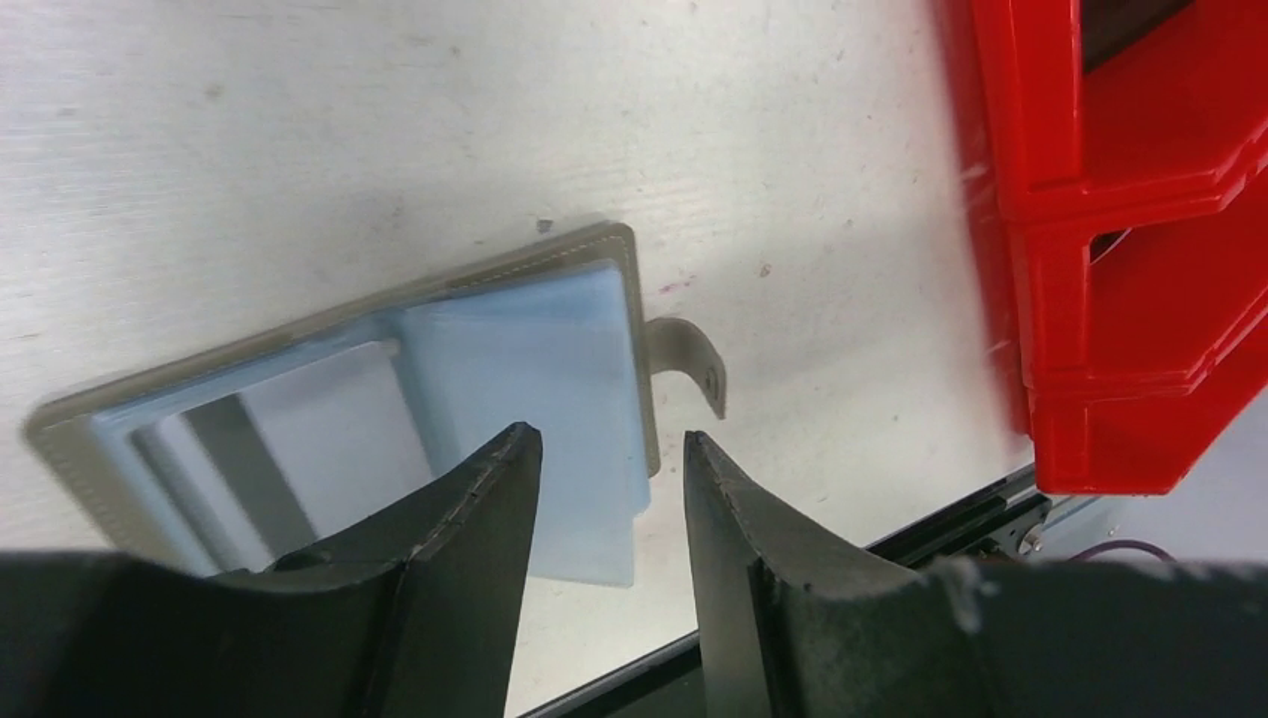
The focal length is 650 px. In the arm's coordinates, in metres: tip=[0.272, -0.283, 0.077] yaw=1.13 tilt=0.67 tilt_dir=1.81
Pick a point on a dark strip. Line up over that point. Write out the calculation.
Dark strip: pixel (222, 422)
Where the gripper would land: (527, 359)
Error right in the picture ~ -0.078 m
Error up in the picture ~ -0.004 m
Picture right, in the arm's axes = (cos(yaw), sin(yaw)) = (cos(1.13), sin(1.13)) = (0.427, 0.904)
Picture up, in the arm's axes = (-sin(yaw), cos(yaw)) = (-0.904, 0.427)
Move = error right * picture right + error up * picture up = -0.078 * (0.427, 0.904) + (-0.004) * (-0.904, 0.427) = (-0.030, -0.072) m
New position = tip + move = (0.272, -0.283) + (-0.030, -0.072) = (0.242, -0.355) m
Length of the move = sqrt((-0.030)**2 + (-0.072)**2) = 0.078 m
Lined up to begin with (within 0.02 m)? 0.078 >= 0.02, so no
